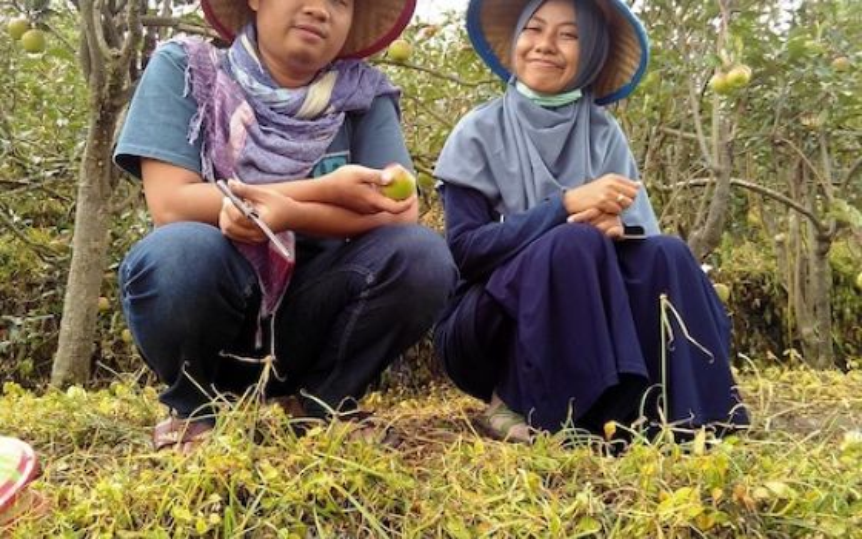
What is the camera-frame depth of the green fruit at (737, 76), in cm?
276.4
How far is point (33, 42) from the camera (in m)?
3.014
